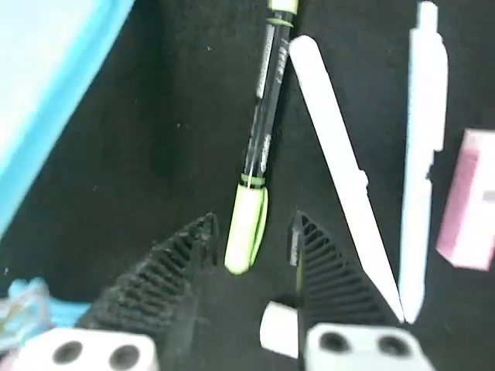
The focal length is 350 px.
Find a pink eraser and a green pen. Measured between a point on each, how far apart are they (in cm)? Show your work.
Pink eraser: pixel (466, 239), depth ~ 15.8 cm
Green pen: pixel (251, 196), depth ~ 16.5 cm
Difference in the image plane ~ 9.9 cm
Depth difference = 16.5 - 15.8 = 0.7 cm
Total distance = sqrt(difference in the image plane**2 + depth difference**2) = sqrt(9.9**2 + 0.7**2) = 9.9 cm
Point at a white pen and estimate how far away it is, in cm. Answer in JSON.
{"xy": [428, 69], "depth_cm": 15.7}
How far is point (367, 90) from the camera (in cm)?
16.2
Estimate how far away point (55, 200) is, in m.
0.176
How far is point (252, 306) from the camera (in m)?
0.188
